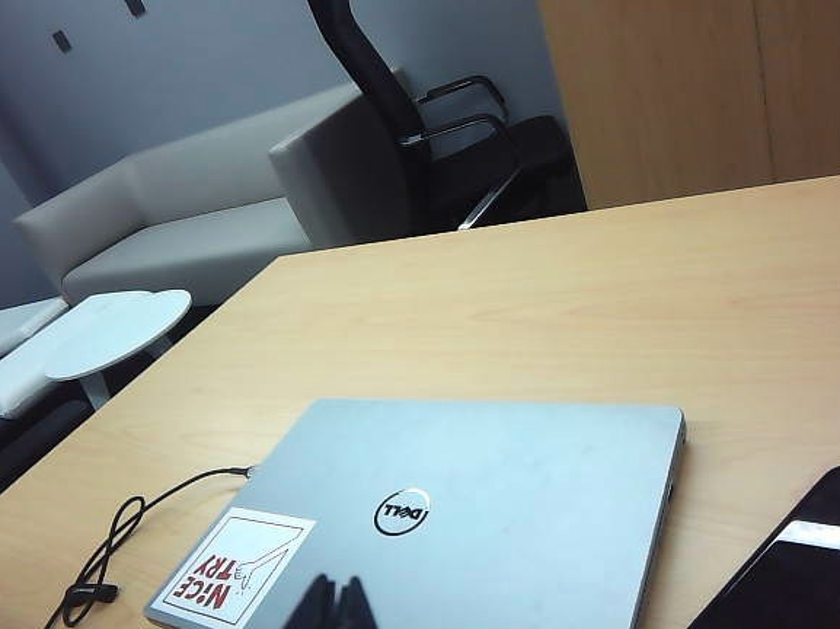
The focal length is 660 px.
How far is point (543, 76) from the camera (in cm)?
238.1
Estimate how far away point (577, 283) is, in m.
0.657
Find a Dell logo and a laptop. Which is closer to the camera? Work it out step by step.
Dell logo: at (402, 510), depth ≈ 44.7 cm
Laptop: at (497, 524), depth ≈ 40.5 cm
Depths: 40.5 < 44.7
Closer: laptop
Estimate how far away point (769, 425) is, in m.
0.417
